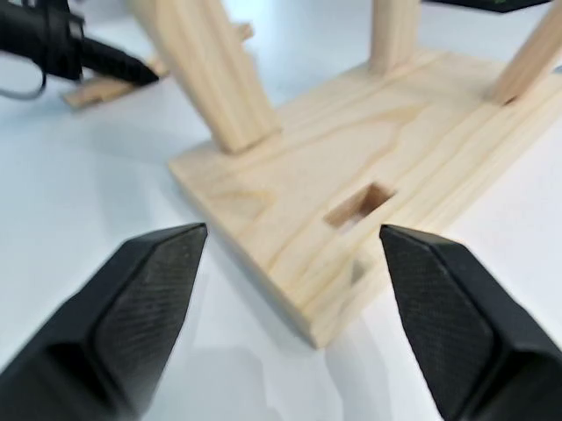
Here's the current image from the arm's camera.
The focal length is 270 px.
Query: Which sits further from the lens, pixel (189,263) or pixel (438,60)?
Result: Pixel (438,60) is the more distant one.
Query: How far from the camera would you say pixel (257,400) is? In centimetres, please. Round it.
Result: The depth is 10 centimeters.
Query: what depth is pixel (399,190) at
In centimetres, please. Round it.
Result: Its depth is about 13 centimeters.
